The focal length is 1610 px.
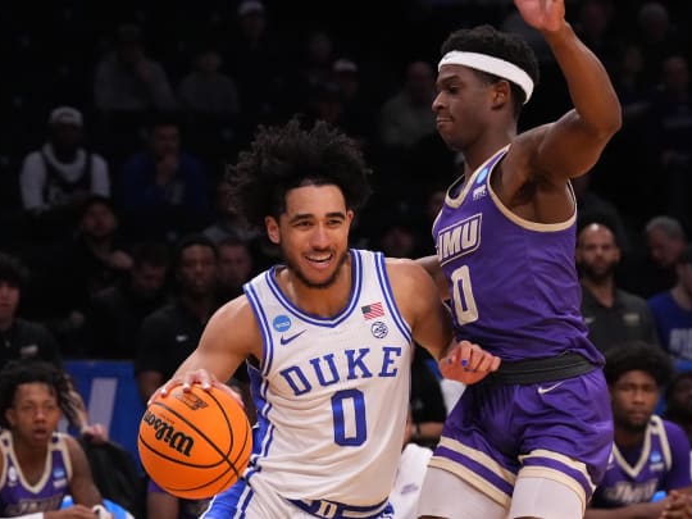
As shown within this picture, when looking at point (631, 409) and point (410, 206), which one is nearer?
point (631, 409)

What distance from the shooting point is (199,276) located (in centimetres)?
983

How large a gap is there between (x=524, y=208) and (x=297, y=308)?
838 millimetres

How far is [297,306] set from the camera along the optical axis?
5.47 meters

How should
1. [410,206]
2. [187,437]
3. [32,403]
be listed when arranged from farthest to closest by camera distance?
[410,206]
[32,403]
[187,437]

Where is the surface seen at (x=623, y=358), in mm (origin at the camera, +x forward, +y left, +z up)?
(8680, -1505, -535)

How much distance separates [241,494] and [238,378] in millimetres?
3805

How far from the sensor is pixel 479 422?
18.1ft

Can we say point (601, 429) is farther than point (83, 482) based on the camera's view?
No

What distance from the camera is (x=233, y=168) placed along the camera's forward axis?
18.7ft

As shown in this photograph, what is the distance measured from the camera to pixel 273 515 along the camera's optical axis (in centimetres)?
542

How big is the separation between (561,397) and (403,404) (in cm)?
55

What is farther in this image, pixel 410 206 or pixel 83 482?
pixel 410 206

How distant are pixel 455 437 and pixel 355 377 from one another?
0.44m

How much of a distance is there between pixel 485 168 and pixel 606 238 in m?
4.57

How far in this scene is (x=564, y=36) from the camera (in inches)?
191

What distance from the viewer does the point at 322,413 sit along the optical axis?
539cm

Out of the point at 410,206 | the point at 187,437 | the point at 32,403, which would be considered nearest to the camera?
the point at 187,437

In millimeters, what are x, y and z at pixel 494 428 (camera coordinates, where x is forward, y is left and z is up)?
(5433, -501, -573)

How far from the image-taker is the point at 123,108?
523 inches

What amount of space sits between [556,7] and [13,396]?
463cm

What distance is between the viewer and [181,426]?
5075 mm

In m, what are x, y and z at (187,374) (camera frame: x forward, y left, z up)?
(5.24, 0.51, -0.37)
